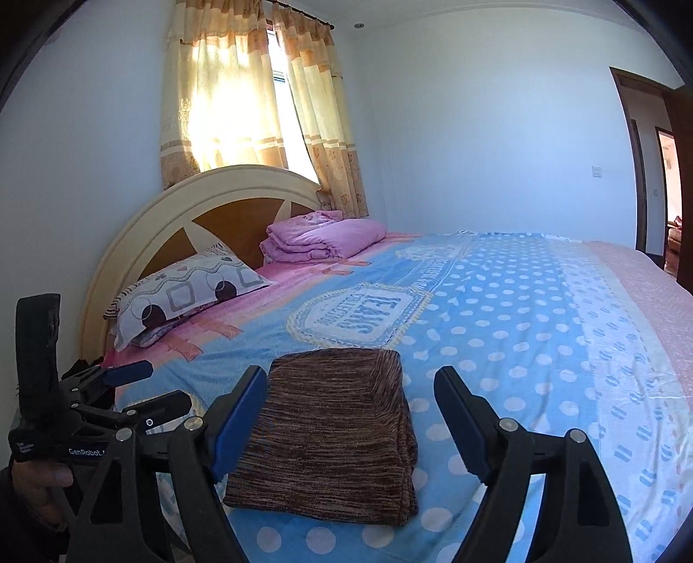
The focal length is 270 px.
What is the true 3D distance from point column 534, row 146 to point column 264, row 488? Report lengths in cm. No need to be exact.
approximately 248 cm
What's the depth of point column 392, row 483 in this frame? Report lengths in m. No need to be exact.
approximately 0.20 m
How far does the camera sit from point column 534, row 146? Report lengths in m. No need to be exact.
approximately 1.48 m
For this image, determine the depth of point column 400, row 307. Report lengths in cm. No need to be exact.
approximately 61 cm
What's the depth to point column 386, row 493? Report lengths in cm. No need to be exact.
approximately 19 cm
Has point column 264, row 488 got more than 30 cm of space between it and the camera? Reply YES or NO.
NO
